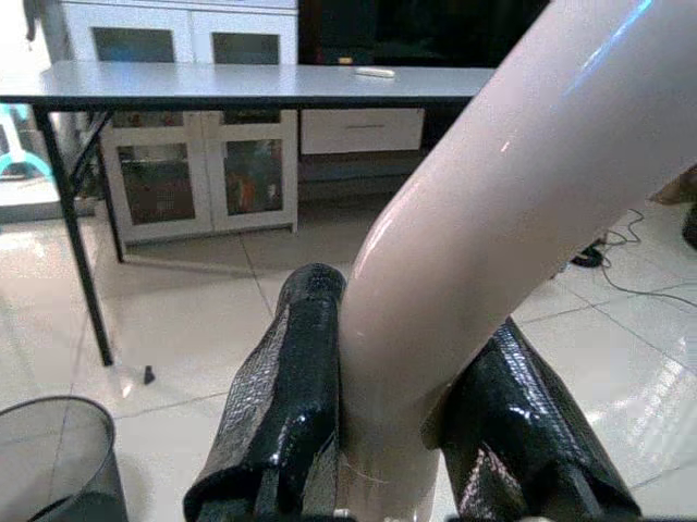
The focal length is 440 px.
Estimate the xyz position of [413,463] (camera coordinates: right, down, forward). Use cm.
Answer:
(1.2, 3.7, 7.9)

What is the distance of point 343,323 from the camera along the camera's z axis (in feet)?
0.221

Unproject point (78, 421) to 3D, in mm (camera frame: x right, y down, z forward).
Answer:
(-439, 268, 724)

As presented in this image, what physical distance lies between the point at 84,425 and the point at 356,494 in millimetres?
808

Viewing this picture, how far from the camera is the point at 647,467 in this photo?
892 millimetres

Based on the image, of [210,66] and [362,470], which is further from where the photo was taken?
[210,66]

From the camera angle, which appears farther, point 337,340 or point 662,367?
point 662,367

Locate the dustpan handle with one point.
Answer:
(490, 218)

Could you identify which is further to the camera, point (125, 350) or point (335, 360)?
point (125, 350)

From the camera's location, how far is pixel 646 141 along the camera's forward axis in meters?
0.070

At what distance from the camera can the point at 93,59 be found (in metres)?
1.244

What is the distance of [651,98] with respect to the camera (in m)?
0.067

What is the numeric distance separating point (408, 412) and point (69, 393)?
1149 millimetres

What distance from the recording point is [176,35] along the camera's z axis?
1.273 metres

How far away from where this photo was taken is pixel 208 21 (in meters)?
1.282

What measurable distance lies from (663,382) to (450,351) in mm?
1305

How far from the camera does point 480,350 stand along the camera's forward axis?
6.4 centimetres
